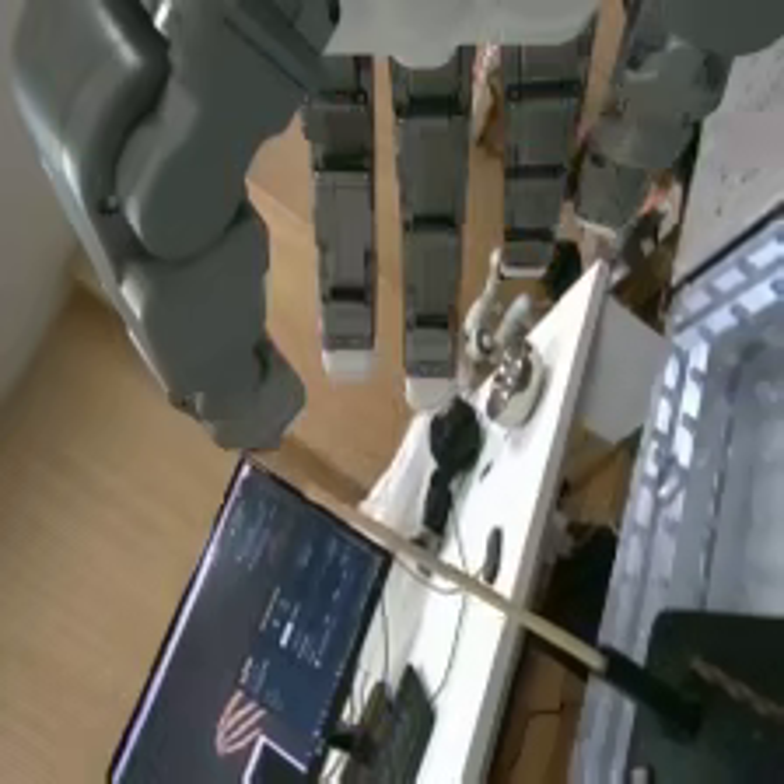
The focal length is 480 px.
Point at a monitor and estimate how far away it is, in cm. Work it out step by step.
Position in the image: (250, 680)
Edges: (176, 620), (347, 693)
Size in the image = √((347 − 176)² + (693 − 620)²) = 186 px
Real size ≈ 32.6 cm
Distance from the camera = focal length × real size ÷ size in the image = 480 × 32.6 ÷ 186 = 84.1 cm
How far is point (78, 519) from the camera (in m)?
2.441
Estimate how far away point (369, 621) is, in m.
0.869
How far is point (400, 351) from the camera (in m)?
2.732
